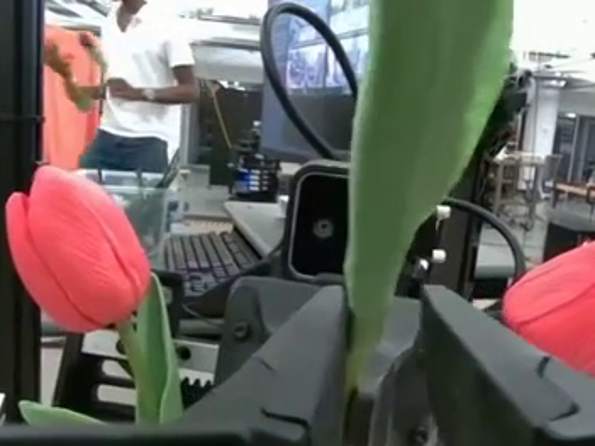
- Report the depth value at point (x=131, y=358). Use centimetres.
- 17.2 centimetres, roughly.
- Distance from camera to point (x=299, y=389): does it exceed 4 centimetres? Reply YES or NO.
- YES.
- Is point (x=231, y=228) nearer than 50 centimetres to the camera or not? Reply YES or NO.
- NO.
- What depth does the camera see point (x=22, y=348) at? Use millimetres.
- It's 457 millimetres away.
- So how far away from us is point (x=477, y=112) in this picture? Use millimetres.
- Estimated at 80 millimetres.
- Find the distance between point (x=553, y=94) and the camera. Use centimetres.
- 511.6 centimetres, roughly.
